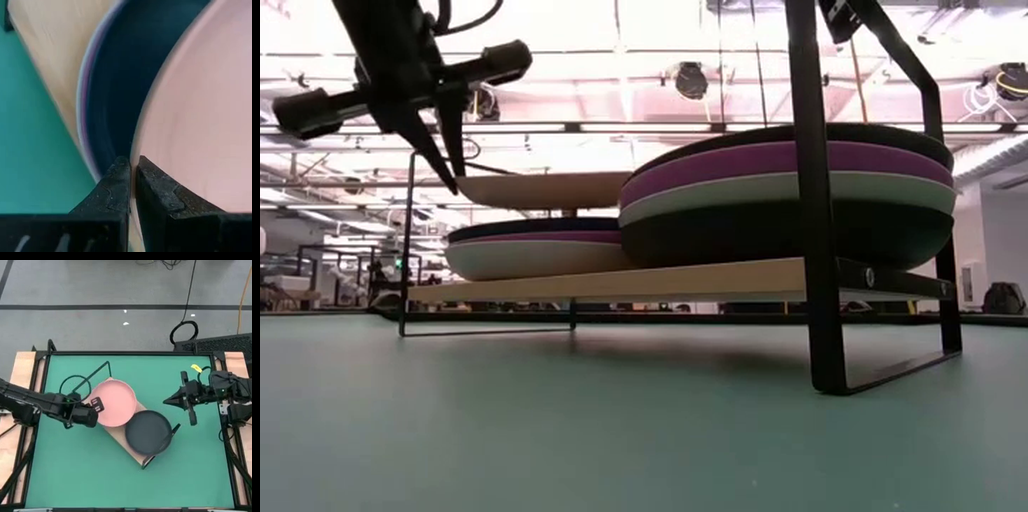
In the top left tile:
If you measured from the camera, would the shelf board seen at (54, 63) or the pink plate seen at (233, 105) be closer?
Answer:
The pink plate is closest.
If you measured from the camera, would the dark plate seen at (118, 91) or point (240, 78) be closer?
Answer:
Point (240, 78) is closest.
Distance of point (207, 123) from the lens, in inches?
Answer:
About 4.9 in.
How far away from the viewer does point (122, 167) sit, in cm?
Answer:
I'd estimate 8.9 cm.
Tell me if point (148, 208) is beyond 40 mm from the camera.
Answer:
Yes
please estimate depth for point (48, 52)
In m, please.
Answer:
Looks like 0.155 m.
